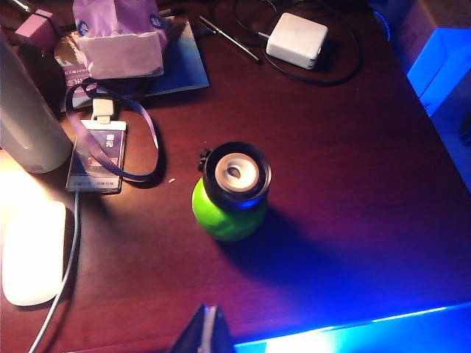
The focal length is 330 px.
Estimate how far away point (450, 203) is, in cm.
42.7
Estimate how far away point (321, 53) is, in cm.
55.2
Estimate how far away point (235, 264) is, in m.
0.373
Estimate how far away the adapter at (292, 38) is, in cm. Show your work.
Real span ≈ 7.9 cm
Edges: (272, 31), (320, 49)
Span in pixels = sqrt((320 - 272)^2 + (49 - 31)^2) = 51 px
Depth = focal length * real span / span in pixels = 330 * 7.9 / 51 = 51.1 cm
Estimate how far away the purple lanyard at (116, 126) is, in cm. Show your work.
Real span ≈ 9.5 cm
Edges: (91, 154), (138, 103)
Span in pixels = sqrt((138 - 91)^2 + (154 - 103)^2) = 69 px
Depth = focal length * real span / span in pixels = 330 * 9.5 / 69 = 45.4 cm
